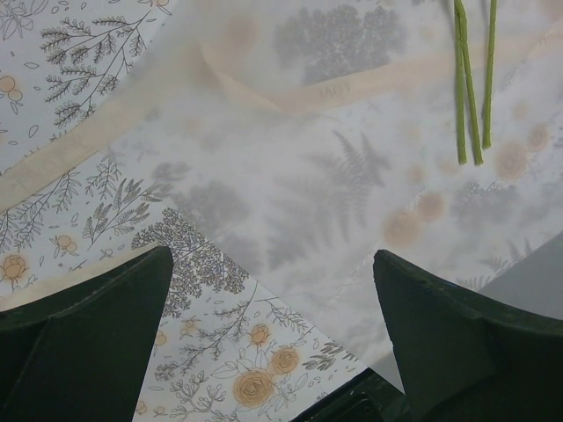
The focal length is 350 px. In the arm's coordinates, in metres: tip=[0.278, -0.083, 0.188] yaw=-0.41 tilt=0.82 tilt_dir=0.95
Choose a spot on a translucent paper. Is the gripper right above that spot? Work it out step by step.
Translucent paper: at (297, 131)
Where the gripper would land: (233, 218)
Gap right in the image ≈ 0.060 m
Gap up in the image ≈ 0.080 m
Image right, in the arm's axes = (cos(yaw), sin(yaw)) = (cos(-0.41), sin(-0.41)) = (0.917, -0.399)
Image up, in the arm's axes = (-sin(yaw), cos(yaw)) = (0.399, 0.917)
Move = gap right * image right + gap up * image up = 0.060 * (0.917, -0.399) + 0.080 * (0.399, 0.917) = (0.087, 0.049) m
Goal = tip + move = (0.278, -0.083) + (0.087, 0.049) = (0.365, -0.034) m
Length of the move = sqrt(0.087^2 + 0.049^2) = 0.100 m
Lined up (within 0.02 m)? 0.100 >= 0.02, so no
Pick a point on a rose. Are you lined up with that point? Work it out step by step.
Rose: at (252, 389)
Where the gripper would land: (233, 218)
Gap right in the image ≈ 0.019 m
Gap up in the image ≈ -0.171 m
Image right, in the arm's axes = (cos(yaw), sin(yaw)) = (cos(-0.41), sin(-0.41)) = (0.917, -0.399)
Image up, in the arm's axes = (-sin(yaw), cos(yaw)) = (0.399, 0.917)
Move = gap right * image right + gap up * image up = 0.019 * (0.917, -0.399) + (-0.171) * (0.399, 0.917) = (-0.051, -0.164) m
Goal = tip + move = (0.278, -0.083) + (-0.051, -0.164) = (0.227, -0.247) m
Length of the move = sqrt((-0.051)^2 + (-0.164)^2) = 0.172 m
Lined up (within 0.02 m)? 0.172 >= 0.02, so no
